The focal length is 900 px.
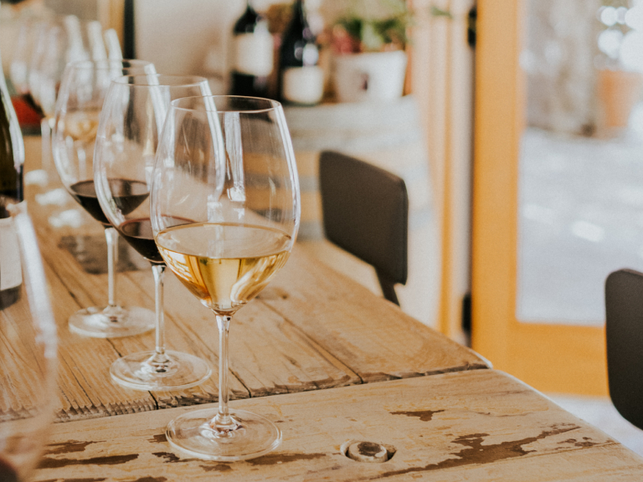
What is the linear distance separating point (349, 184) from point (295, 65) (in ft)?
3.06

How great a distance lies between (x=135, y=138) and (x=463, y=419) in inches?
12.3

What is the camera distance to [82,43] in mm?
1338

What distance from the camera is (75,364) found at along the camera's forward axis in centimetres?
72

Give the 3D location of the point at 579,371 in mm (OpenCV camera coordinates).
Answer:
(718, 362, 2540)

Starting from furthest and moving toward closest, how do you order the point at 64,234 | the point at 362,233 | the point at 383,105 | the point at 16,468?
the point at 383,105, the point at 362,233, the point at 64,234, the point at 16,468

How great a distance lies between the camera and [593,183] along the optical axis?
2.67m

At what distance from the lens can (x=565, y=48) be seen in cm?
250

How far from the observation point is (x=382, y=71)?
6.99ft

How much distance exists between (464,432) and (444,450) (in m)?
0.03

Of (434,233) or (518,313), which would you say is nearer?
(434,233)

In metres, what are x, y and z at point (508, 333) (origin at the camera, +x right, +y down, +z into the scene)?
(0.53, 0.26, 2.60)

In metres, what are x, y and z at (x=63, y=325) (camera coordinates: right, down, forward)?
(-0.23, 0.08, 0.80)

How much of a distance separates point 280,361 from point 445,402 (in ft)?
0.49

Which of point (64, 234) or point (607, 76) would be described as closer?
point (64, 234)

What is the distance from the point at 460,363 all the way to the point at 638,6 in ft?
6.45

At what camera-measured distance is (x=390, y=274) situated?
1257mm

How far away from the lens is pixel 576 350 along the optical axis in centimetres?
253

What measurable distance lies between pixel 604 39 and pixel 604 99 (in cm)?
17

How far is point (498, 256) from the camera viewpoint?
8.37 ft

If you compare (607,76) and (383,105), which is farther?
(607,76)

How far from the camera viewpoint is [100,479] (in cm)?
54

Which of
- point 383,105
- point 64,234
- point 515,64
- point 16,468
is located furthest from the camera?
point 515,64
